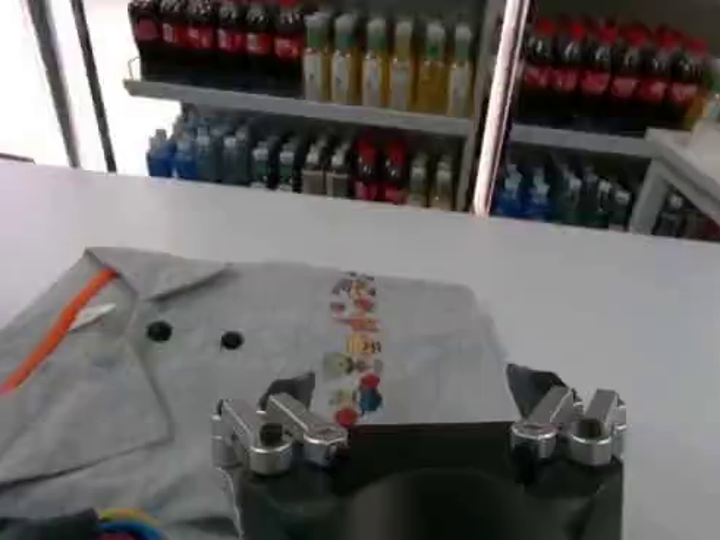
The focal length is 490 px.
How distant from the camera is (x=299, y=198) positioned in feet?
1.817

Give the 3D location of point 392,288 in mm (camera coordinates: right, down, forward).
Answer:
(27, 15, 398)

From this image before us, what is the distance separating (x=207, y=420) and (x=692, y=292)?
0.427 metres

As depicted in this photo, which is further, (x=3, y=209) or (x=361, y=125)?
(x=361, y=125)

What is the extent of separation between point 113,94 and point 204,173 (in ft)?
3.035

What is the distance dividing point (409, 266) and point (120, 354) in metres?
0.238

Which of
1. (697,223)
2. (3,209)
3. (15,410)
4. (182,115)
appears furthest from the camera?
(182,115)

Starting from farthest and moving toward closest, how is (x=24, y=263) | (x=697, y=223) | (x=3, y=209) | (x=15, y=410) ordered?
(x=697, y=223), (x=3, y=209), (x=24, y=263), (x=15, y=410)

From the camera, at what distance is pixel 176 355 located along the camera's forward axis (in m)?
0.315

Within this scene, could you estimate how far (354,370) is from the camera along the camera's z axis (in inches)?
12.48

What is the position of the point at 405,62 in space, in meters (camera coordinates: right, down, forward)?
(0.112, -0.502, 1.178)

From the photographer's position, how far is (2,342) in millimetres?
315

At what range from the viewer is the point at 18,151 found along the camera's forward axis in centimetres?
222.3

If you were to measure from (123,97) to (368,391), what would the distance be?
2.074 metres

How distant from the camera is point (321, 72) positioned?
122.2 cm

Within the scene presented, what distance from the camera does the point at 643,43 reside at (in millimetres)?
1111

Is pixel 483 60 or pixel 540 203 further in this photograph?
pixel 540 203

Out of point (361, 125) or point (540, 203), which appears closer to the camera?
point (540, 203)

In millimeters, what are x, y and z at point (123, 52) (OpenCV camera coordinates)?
(-885, -819, 1915)

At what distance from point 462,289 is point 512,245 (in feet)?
0.365

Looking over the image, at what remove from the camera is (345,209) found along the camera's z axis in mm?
537

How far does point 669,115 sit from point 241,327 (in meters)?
1.242

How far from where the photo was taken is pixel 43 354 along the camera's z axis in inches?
11.45
